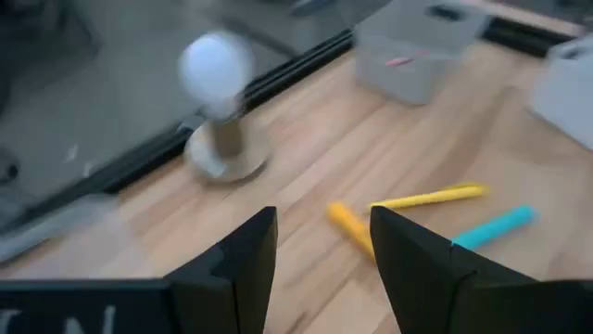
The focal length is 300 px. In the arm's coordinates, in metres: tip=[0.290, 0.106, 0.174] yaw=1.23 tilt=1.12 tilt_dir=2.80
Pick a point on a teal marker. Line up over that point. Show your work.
Teal marker: pixel (490, 227)
Spot straight below the gripper: below the picture
Offset right in the picture ~ 0.179 m
Offset up in the picture ~ 0.102 m
Picture right, in the arm's axes = (cos(yaw), sin(yaw)) = (cos(1.23), sin(1.23)) = (0.334, 0.942)
Picture up, in the arm's axes = (-sin(yaw), cos(yaw)) = (-0.942, 0.334)
Move = offset right * picture right + offset up * picture up = 0.179 * (0.334, 0.942) + 0.102 * (-0.942, 0.334) = (-0.036, 0.203) m
New position = tip + move = (0.290, 0.106) + (-0.036, 0.203) = (0.254, 0.309) m
Distance to move = sqrt((-0.036)**2 + 0.203**2) = 0.206 m
Lined up to begin with (within 0.02 m)? 0.206 >= 0.02, so no
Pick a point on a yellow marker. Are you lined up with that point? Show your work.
Yellow marker: pixel (431, 196)
Spot straight below the gripper: below the picture
Offset right in the picture ~ 0.135 m
Offset up in the picture ~ 0.144 m
Picture right, in the arm's axes = (cos(yaw), sin(yaw)) = (cos(1.23), sin(1.23)) = (0.334, 0.942)
Picture up, in the arm's axes = (-sin(yaw), cos(yaw)) = (-0.942, 0.334)
Move = offset right * picture right + offset up * picture up = 0.135 * (0.334, 0.942) + 0.144 * (-0.942, 0.334) = (-0.091, 0.175) m
New position = tip + move = (0.290, 0.106) + (-0.091, 0.175) = (0.199, 0.281) m
Distance to move = sqrt((-0.091)**2 + 0.175**2) = 0.197 m
Lined up (within 0.02 m)? 0.197 >= 0.02, so no
